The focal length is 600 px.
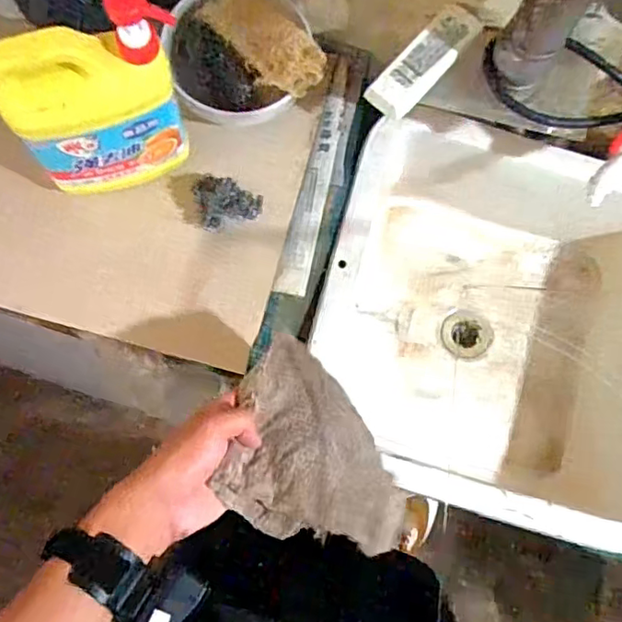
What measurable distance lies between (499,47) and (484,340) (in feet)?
1.385

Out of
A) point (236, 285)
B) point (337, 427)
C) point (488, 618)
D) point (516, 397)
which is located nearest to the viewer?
point (337, 427)

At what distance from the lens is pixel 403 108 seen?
597mm

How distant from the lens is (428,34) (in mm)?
606

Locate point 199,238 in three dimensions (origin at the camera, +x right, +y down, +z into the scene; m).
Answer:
(-0.121, -0.078, 0.643)

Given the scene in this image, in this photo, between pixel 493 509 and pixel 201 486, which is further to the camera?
pixel 493 509

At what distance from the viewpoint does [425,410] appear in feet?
2.891

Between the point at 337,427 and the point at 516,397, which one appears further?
the point at 516,397

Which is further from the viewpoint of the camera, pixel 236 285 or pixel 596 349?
pixel 596 349

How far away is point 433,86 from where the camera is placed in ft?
2.008

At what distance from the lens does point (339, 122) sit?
27.80 inches

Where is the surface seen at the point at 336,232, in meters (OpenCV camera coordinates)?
(0.030, -0.094, 0.718)

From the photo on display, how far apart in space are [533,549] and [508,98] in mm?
1040

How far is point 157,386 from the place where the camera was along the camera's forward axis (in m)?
0.677

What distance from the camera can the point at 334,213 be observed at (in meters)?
0.707

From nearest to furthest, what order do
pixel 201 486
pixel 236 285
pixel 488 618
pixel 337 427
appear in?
pixel 201 486, pixel 337 427, pixel 236 285, pixel 488 618

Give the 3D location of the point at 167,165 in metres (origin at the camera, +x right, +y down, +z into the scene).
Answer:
(-0.150, -0.153, 0.623)

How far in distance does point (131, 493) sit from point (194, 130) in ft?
1.262

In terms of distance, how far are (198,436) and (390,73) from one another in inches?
15.50

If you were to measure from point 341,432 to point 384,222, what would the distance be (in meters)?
0.445

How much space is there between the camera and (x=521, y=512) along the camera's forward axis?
66.9cm

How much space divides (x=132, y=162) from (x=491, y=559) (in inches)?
45.10

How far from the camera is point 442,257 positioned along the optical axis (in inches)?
35.32
